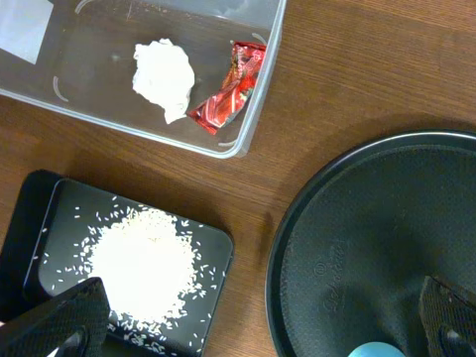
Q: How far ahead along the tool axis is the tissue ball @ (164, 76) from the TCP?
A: About 33.1 cm
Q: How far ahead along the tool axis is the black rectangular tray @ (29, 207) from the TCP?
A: About 27.2 cm
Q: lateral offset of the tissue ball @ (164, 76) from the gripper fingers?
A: 12.5 cm to the left
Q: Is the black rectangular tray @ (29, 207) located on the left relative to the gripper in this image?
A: Yes
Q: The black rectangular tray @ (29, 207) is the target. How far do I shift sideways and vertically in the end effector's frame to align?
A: 29.9 cm to the left; 13.6 cm down
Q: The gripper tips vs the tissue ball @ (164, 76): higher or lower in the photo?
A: Lower
